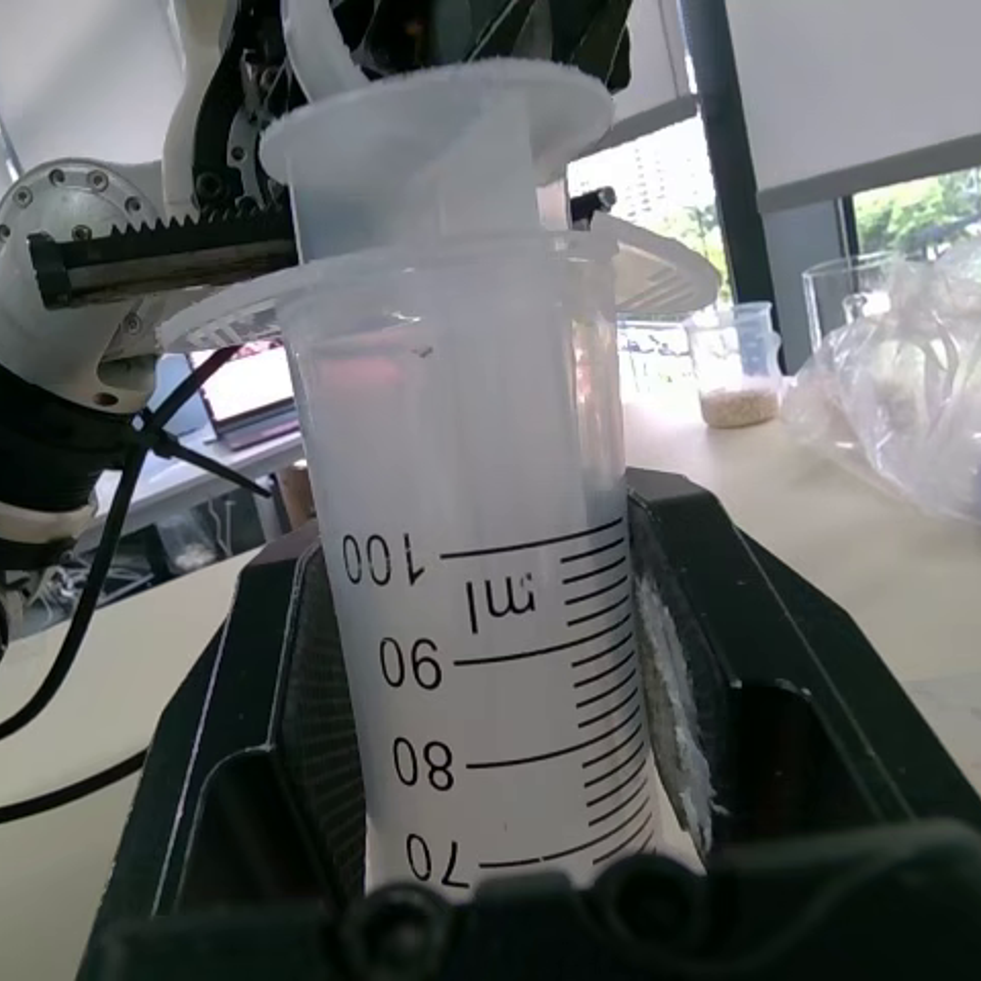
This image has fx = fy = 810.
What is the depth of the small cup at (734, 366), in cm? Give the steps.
Actual span ~ 6.3 cm
Edges: (696, 373), (774, 359)
Apparent span = sqrt((774 - 696)**2 + (373 - 359)**2) = 79 px
Distance from the camera = focal length * actual span / apparent span = 810 * 6.3 / 79 = 64.6 cm
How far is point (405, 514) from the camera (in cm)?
7.4
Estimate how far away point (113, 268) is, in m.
0.099
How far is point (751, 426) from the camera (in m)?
0.699
